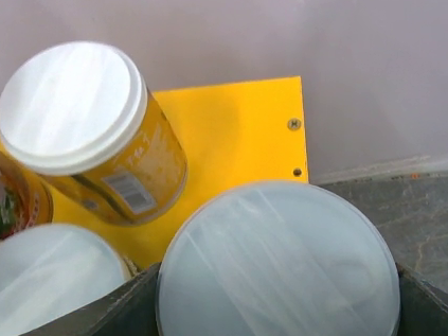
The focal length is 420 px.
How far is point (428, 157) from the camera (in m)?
0.607
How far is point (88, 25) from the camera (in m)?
0.341
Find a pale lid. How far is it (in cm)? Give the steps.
Position in the image: (71, 106)
Edges: (8, 149), (134, 65)
Size in the image = sqrt((134 - 8)^2 + (149 - 65)^2) = 151 px
Physical size: about 6.4 cm
Distance from the camera = focal length * physical size / size in the image = 420 * 6.4 / 151 = 17.8 cm
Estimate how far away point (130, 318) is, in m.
0.105
